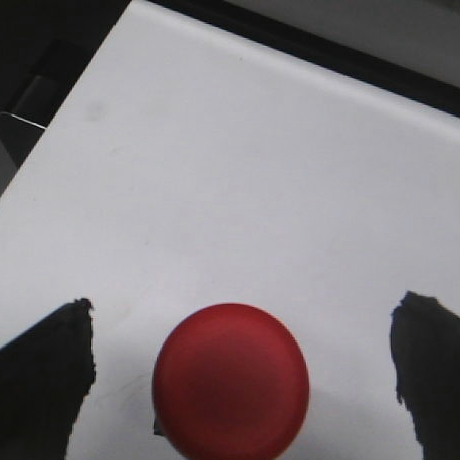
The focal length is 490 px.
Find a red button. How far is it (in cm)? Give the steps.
Pixel: (231, 376)
Endpoints: (153, 388), (308, 388)
Apparent size = 308 - 153 = 155 px
True size ≈ 3.8 cm
Distance from the camera = focal length × true size / apparent size = 490 × 3.8 / 155 = 12.0 cm
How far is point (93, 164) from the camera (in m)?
0.219
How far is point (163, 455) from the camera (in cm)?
17.7
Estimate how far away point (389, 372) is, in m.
0.199
